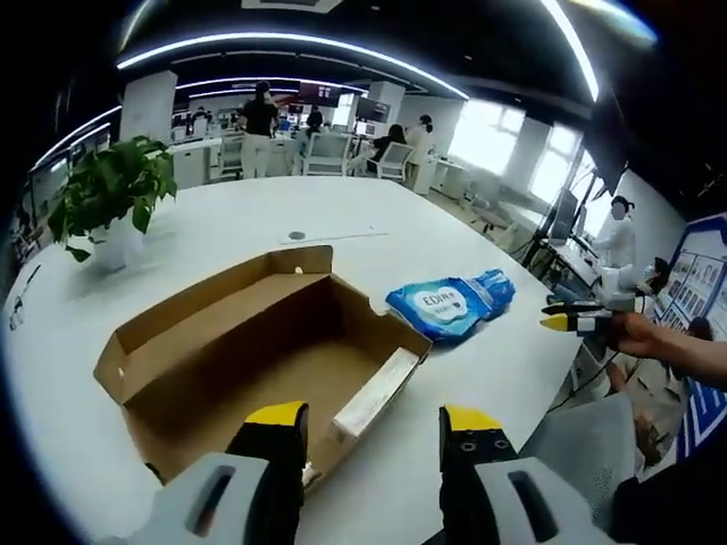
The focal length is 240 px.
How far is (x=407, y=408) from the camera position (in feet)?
0.909

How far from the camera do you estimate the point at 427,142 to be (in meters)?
2.876

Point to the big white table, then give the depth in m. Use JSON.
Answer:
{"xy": [227, 233], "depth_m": 0.488}

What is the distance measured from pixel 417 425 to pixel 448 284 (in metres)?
0.276

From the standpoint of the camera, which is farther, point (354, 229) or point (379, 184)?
point (379, 184)

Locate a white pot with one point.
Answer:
[117, 245]

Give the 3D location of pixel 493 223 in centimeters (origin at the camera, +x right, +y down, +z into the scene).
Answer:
(138.3, -84.9, 244.0)

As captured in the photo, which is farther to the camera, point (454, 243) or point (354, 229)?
point (454, 243)

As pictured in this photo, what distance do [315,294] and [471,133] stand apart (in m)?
5.225

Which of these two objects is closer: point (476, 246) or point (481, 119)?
point (476, 246)

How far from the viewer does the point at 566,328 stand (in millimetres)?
290

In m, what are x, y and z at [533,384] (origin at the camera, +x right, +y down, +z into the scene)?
(0.286, 0.158, 0.340)

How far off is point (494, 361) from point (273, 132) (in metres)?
2.939

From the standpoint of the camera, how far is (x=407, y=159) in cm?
274.9

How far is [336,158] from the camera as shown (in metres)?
2.354

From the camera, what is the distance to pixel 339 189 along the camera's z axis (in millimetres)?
893

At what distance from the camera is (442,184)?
4.170 meters

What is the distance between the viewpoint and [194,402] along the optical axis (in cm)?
18.8

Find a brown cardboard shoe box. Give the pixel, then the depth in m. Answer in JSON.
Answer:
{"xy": [245, 352], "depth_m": 0.233}

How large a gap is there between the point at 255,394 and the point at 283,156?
2.963 metres
